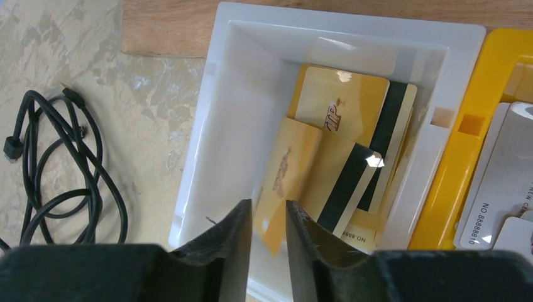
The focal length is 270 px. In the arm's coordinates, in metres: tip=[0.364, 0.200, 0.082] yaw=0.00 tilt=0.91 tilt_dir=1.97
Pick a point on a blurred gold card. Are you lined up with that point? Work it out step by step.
Blurred gold card: at (286, 176)
Spot straight below the gripper: (308, 189)
Error right in the image ≈ -0.010 m
Error up in the image ≈ 0.011 m
Image right, in the arm's axes = (cos(yaw), sin(yaw)) = (cos(0.00), sin(0.00)) = (1.000, 0.000)
Image up, in the arm's axes = (-sin(yaw), cos(yaw)) = (0.000, 1.000)
Move = error right * image right + error up * image up = -0.010 * (1.000, 0.000) + 0.011 * (0.000, 1.000) = (-0.010, 0.011) m
Target = tip + move = (0.364, 0.200) + (-0.010, 0.011) = (0.354, 0.211) m
Length of the move = sqrt((-0.010)^2 + 0.011^2) = 0.015 m
Lined up (within 0.02 m)? 0.015 < 0.02, so yes
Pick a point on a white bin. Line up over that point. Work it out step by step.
White bin: at (207, 94)
Spot straight below the gripper: (308, 189)
Error right in the image ≈ -0.027 m
Error up in the image ≈ 0.058 m
Image right, in the arm's axes = (cos(yaw), sin(yaw)) = (cos(0.00), sin(0.00)) = (1.000, 0.000)
Image up, in the arm's axes = (-sin(yaw), cos(yaw)) = (0.000, 1.000)
Move = error right * image right + error up * image up = -0.027 * (1.000, 0.000) + 0.058 * (0.000, 1.000) = (-0.027, 0.058) m
Target = tip + move = (0.364, 0.200) + (-0.027, 0.058) = (0.337, 0.258) m
Length of the move = sqrt((-0.027)^2 + 0.058^2) = 0.064 m
Lined up before moving (within 0.02 m)? 0.064 >= 0.02, so no
